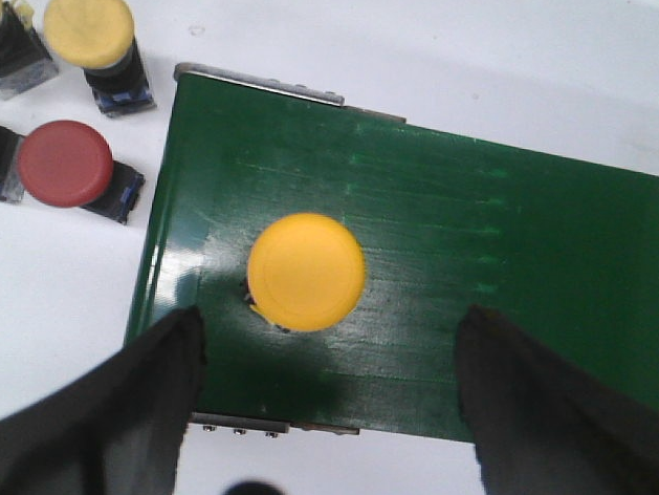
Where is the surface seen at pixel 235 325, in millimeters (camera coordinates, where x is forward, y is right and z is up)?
(237, -43, -35)

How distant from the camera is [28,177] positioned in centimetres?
22.0

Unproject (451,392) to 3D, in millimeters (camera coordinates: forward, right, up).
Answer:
(252, 59, -70)

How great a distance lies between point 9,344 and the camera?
28.4 cm

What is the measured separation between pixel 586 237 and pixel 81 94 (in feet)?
0.958

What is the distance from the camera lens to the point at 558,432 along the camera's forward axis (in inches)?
3.20

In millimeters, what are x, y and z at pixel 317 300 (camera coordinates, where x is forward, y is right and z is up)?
(162, -4, -17)

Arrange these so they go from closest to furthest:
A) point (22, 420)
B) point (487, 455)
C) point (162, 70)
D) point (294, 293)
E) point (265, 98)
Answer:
point (22, 420)
point (487, 455)
point (294, 293)
point (265, 98)
point (162, 70)

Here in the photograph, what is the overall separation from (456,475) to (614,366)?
0.381 ft

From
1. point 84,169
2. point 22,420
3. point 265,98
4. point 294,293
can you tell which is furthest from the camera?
point 265,98

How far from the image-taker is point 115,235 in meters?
0.296

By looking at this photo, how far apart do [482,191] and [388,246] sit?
0.058 metres

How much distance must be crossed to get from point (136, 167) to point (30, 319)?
0.330 ft

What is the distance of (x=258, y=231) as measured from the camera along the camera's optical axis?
24.2cm

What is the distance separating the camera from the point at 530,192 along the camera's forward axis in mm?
266

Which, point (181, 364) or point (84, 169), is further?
point (84, 169)

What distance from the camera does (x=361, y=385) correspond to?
0.245m

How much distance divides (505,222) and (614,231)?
0.205 ft

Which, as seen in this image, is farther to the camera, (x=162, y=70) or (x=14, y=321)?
(x=162, y=70)

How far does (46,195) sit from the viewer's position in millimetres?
220

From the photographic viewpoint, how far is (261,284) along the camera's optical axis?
0.530ft

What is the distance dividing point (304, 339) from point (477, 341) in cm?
13.7

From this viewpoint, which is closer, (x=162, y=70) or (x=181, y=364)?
(x=181, y=364)
